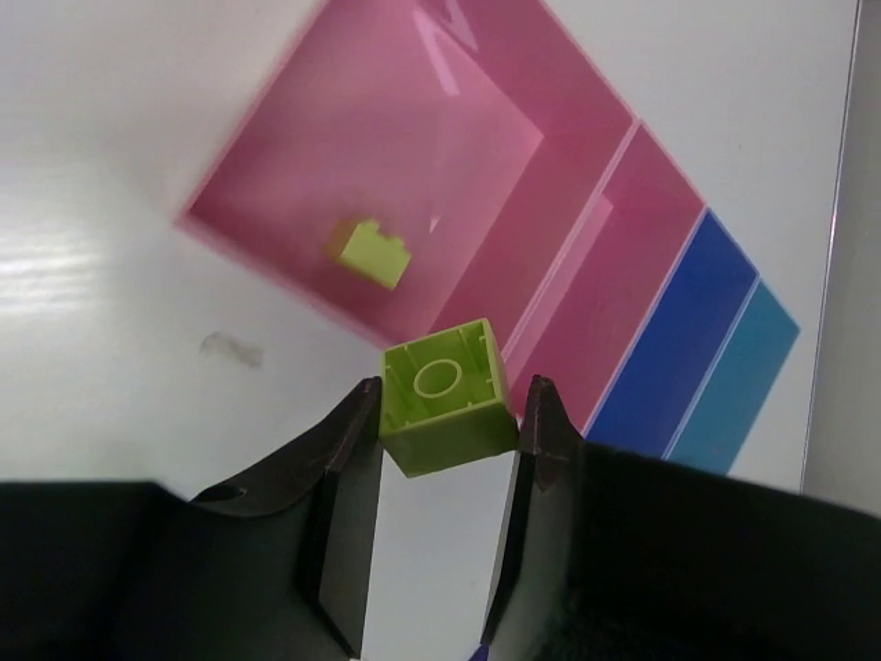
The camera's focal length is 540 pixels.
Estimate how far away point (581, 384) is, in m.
0.311
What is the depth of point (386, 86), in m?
0.276
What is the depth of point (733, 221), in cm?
43.9
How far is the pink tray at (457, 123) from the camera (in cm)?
28.3
